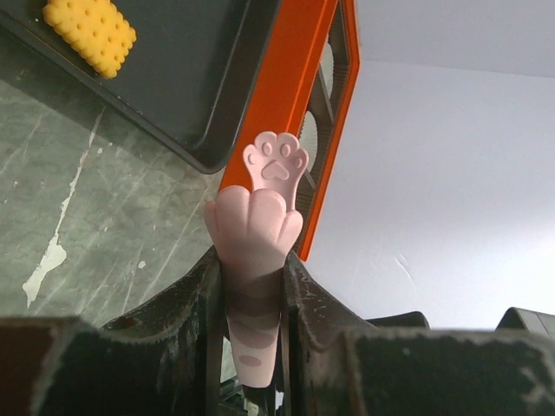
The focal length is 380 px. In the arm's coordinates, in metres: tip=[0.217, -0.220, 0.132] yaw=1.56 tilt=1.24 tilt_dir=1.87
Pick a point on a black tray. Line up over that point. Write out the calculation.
Black tray: at (181, 87)
Going straight down, the gripper lands at: (31, 198)
Gap right in the image ~ 0.133 m
Gap up in the image ~ 0.019 m
Image right, in the arm's axes = (cos(yaw), sin(yaw)) = (cos(1.56), sin(1.56)) = (0.011, 1.000)
Image up, in the arm's axes = (-sin(yaw), cos(yaw)) = (-1.000, 0.011)
Move = gap right * image right + gap up * image up = 0.133 * (0.011, 1.000) + 0.019 * (-1.000, 0.011) = (-0.018, 0.133) m
Target = tip + move = (0.217, -0.220) + (-0.018, 0.133) = (0.199, -0.087) m
Length of the move = sqrt((-0.018)**2 + 0.133**2) = 0.134 m
Lined up already (within 0.02 m)? 0.134 >= 0.02, so no
